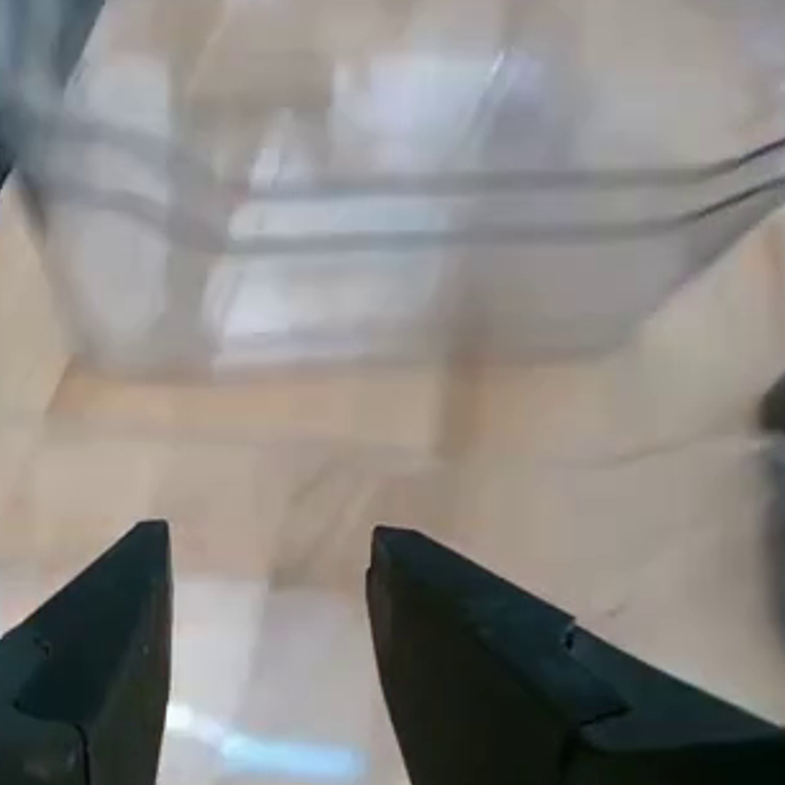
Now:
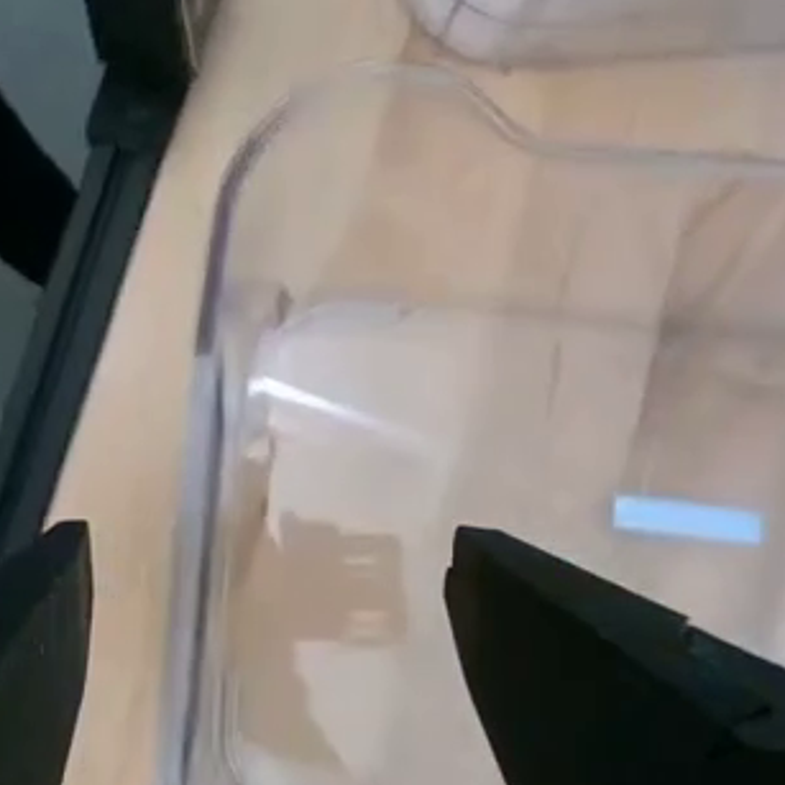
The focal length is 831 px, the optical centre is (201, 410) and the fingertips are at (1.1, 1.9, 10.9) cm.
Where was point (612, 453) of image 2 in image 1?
[229, 692]
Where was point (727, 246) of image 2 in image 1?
[329, 512]
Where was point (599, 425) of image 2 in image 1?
[219, 667]
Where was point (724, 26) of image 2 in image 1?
[316, 347]
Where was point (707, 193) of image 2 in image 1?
[311, 471]
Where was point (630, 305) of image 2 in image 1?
[245, 561]
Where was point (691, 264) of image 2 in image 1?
[298, 527]
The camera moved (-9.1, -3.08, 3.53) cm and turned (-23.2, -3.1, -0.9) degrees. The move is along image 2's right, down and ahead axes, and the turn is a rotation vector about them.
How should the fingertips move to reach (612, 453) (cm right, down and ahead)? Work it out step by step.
Match in image 1: (229, 692)
Lens distortion: small
Corrected for the turn = (229, 692) rotated by (23.2, 3.1, 0.9) degrees = (271, 346)
Shift in x = 271 - 612 = -341 px
Pixels from centre = 271 - 201 = 70 px
Depth = (focal length * move right - pixels from centre * move ahead) / shift = (831 * (-9.1) - 70 * 3.53) / (-341) = (-7562.1 - 247.1) / (-341) = -7809.2 / (-341) = 22.9 cm
Right of the camera = (x - centre x) * depth / focal length = (612 - 201) * 22.9 / 831 = 11.3 cm
Down from the camera = (y - centre y) * depth / focal length = (453 - 410) * 22.9 / 831 = 1.2 cm
From the fingertips = (right, down, depth) - fingertips = (11.3, 1.2, 22.9) - (1.1, 1.9, 10.9) = (10.2, -0.7, 12.0) cm
Is that point where the fingertips would close? no
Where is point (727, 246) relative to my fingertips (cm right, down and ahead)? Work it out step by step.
Match in image 1: (329, 512)
Lens distortion: small
Corrected for the turn = (329, 512) rotated by (23.2, 3.1, 0.9) degrees = (382, 170)
Shift in x = 382 - 727 = -345 px
Pixels from centre = 382 - 201 = 181 px
Depth = (focal length * move right - pixels from centre * move ahead) / shift = (831 * (-9.1) - 181 * 3.53) / (-345) = (-7562.1 - 638.93) / (-345) = -8201.03 / (-345) = 23.8 cm
Right of the camera: about 15.3 cm
Down from the camera: about -4.7 cm
From the fingertips = (right, down, depth) - fingertips = (15.3, -4.7, 23.8) - (1.1, 1.9, 10.9) = (14.2, -6.6, 12.9) cm
Is that point where the fingertips would close? no
